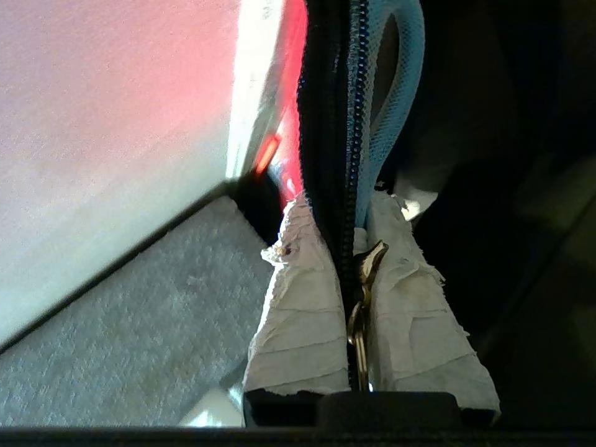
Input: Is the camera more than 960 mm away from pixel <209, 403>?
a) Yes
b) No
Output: b
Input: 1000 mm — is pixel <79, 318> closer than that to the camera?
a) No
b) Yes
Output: b
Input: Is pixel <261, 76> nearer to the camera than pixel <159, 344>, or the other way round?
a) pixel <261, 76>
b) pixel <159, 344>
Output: a
